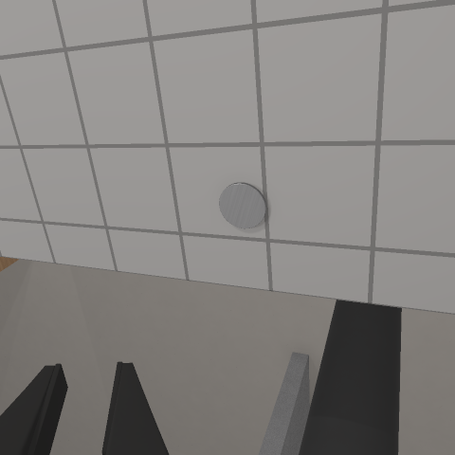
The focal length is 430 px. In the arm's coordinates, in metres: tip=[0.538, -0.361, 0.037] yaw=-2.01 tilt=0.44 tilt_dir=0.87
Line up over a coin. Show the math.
Coin: pixel (243, 205)
Spot straight below the gripper: (242, 197)
Offset right in the picture ≈ 0.001 m
Offset up in the picture ≈ -0.004 m
Picture right, in the arm's axes = (cos(yaw), sin(yaw)) = (cos(-2.01), sin(-2.01)) = (-0.425, -0.905)
Picture up, in the arm's axes = (-sin(yaw), cos(yaw)) = (0.905, -0.425)
Move = offset right × picture right + offset up × picture up = 0.001 × (-0.425, -0.905) + (-0.004) × (0.905, -0.425) = (-0.004, 0.001) m
Target = tip + move = (0.538, -0.361) + (-0.004, 0.001) = (0.534, -0.360) m
Distance to move = √((-0.004)² + 0.001²) = 0.004 m
Lined up before moving (within 0.02 m)? 0.004 < 0.02, so yes
